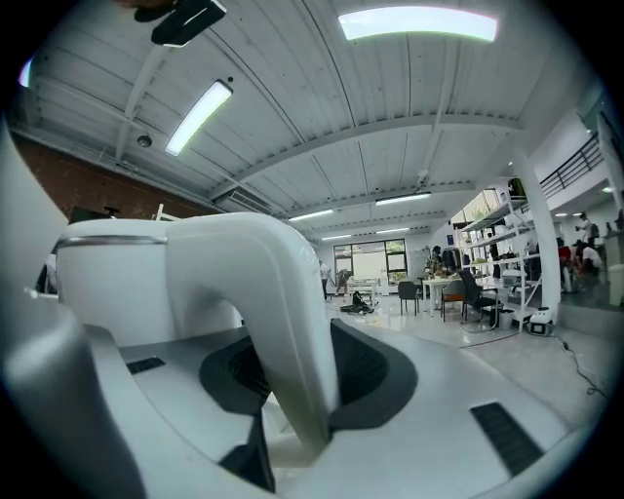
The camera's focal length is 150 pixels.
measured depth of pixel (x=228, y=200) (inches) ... 109
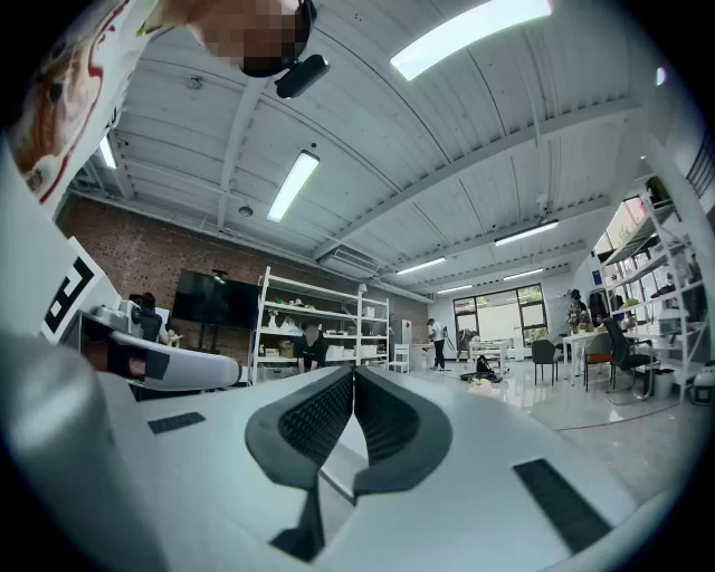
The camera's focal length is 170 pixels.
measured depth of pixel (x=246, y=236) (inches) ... 111
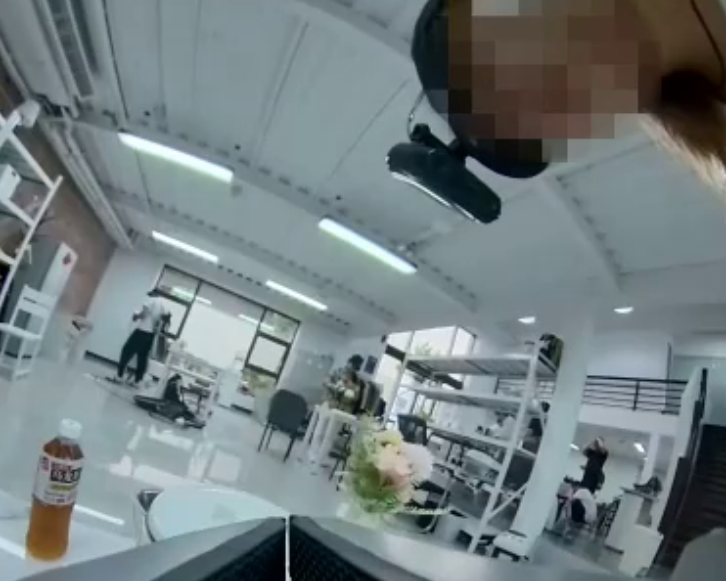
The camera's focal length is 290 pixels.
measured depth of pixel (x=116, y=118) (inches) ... 93
